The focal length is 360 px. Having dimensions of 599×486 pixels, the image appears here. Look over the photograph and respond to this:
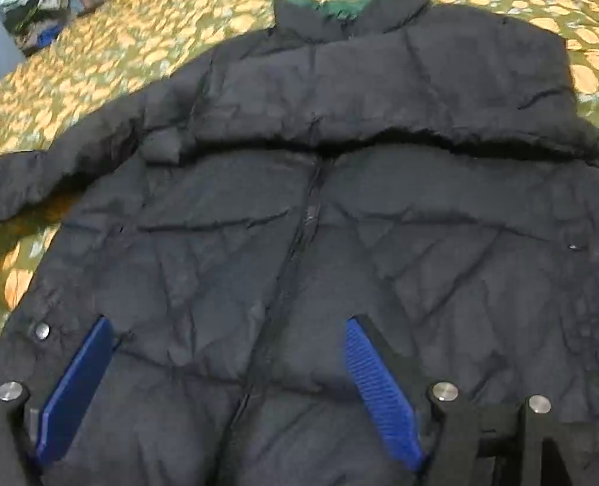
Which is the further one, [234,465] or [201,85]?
[201,85]

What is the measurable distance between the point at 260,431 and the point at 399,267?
109mm

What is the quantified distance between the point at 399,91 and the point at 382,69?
4.0 centimetres

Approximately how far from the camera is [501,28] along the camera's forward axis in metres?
0.309

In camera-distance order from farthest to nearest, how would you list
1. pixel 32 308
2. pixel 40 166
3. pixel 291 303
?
pixel 40 166 > pixel 32 308 > pixel 291 303

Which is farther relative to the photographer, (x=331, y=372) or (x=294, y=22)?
(x=294, y=22)

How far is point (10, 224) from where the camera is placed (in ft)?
1.177

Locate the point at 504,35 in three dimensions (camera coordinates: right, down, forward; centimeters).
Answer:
(23.9, -21.5, 30.4)

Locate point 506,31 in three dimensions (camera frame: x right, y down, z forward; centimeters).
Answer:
(24.4, -22.1, 30.5)

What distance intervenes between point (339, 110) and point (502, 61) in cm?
18.7

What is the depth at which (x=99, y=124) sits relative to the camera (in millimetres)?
354

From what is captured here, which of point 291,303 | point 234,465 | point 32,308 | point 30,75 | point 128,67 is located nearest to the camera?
point 234,465

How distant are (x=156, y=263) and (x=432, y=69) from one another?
300mm

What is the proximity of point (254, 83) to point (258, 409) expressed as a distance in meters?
0.286

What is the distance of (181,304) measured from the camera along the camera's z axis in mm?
211

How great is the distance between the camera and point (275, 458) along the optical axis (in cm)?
14.0

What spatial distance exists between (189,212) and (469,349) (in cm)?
21.3

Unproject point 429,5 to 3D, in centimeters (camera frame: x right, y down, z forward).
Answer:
(18.3, -29.2, 37.1)

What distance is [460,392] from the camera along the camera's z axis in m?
0.076

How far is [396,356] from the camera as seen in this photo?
0.093 m

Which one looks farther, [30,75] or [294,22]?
[30,75]

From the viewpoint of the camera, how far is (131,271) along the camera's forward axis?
0.782ft

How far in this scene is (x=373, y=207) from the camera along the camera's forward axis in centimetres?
22.6
